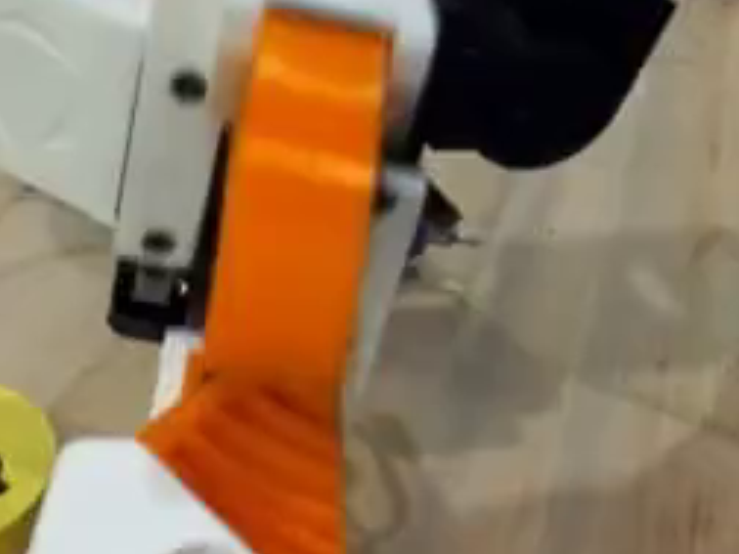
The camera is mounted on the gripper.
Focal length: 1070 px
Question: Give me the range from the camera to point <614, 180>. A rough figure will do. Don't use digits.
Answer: Sixty-two centimetres

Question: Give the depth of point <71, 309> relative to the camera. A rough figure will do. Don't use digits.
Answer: Forty-six centimetres

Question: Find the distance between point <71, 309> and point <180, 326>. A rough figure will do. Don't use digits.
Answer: Twenty-two centimetres

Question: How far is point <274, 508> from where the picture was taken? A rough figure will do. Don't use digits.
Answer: Sixteen centimetres

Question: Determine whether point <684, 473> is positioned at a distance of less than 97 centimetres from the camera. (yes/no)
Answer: Yes

